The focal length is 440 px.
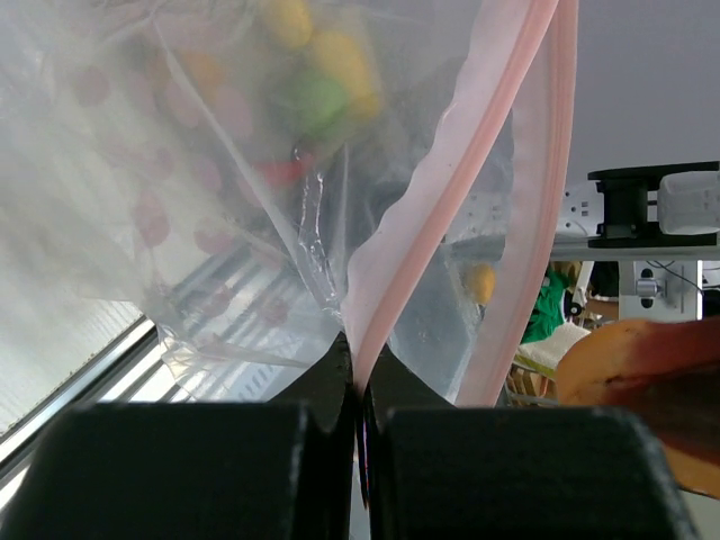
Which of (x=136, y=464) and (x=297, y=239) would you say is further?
(x=297, y=239)

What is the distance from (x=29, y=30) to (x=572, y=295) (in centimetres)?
143.9

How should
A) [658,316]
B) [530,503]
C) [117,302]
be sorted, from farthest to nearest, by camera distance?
[658,316] → [117,302] → [530,503]

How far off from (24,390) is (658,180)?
61.8 cm

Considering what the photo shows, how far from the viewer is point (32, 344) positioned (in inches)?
12.05

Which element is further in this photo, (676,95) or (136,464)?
(676,95)

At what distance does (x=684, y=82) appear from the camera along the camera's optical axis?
56.4 cm

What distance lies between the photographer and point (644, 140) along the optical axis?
0.627 meters

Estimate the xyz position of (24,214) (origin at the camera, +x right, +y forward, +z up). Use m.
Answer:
(-0.238, 0.304, 0.041)

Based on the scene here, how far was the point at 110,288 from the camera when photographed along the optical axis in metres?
0.350

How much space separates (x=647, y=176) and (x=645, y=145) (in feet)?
0.605

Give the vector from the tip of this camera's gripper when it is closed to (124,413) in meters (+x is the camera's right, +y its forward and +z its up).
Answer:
(-0.017, -0.115, 0.007)

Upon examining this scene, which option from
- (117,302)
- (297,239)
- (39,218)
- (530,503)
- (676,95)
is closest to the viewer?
(530,503)

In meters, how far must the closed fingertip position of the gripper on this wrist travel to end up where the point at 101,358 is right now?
0.287

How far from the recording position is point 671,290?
0.896 meters

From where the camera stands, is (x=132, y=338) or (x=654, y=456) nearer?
(x=654, y=456)

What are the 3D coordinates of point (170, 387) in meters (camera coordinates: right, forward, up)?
(-0.173, 0.391, -0.102)

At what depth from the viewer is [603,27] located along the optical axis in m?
0.567

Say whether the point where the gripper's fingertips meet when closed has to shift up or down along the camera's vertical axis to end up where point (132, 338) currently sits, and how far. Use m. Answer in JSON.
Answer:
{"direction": "down", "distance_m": 0.036}

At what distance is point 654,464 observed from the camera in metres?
0.032

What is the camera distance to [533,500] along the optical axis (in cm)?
3.0

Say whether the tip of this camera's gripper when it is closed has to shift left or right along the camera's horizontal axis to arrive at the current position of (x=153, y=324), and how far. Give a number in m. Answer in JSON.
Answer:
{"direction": "left", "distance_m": 0.180}

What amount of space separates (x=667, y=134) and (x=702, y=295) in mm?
445

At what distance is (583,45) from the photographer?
1.922 ft

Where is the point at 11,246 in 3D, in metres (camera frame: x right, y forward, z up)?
(-0.240, 0.296, 0.018)

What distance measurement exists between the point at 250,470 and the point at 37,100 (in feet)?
1.267

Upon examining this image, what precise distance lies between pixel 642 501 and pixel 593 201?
1.806ft
